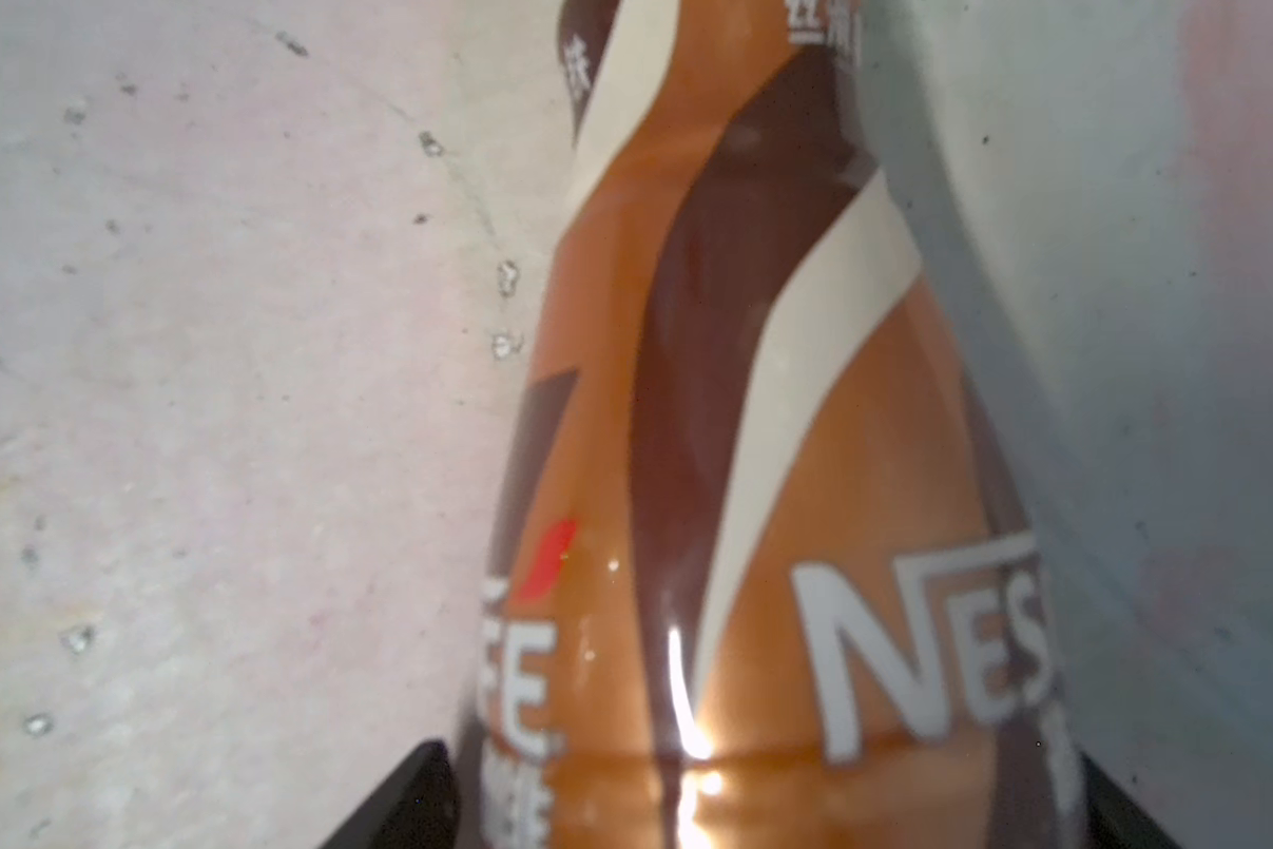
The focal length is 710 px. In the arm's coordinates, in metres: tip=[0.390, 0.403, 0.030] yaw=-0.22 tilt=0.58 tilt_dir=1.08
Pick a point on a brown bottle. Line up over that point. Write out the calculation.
Brown bottle: at (785, 776)
Where the gripper would land: (706, 735)
Error right in the picture ~ -0.002 m
Error up in the picture ~ 0.016 m, ignoring height (the point only appears below the landing spot because of the viewpoint)
Picture right, in the arm's axes = (cos(yaw), sin(yaw)) = (cos(-0.22), sin(-0.22)) = (0.976, -0.218)
Picture up, in the arm's axes = (-sin(yaw), cos(yaw)) = (0.218, 0.976)
Move = error right * picture right + error up * picture up = -0.002 * (0.976, -0.218) + 0.016 * (0.218, 0.976) = (0.002, 0.016) m
New position = tip + move = (0.390, 0.403) + (0.002, 0.016) = (0.392, 0.419) m
Distance to move = sqrt(0.002**2 + 0.016**2) = 0.016 m
Lined up before moving (within 0.02 m)? 0.016 < 0.02, so yes
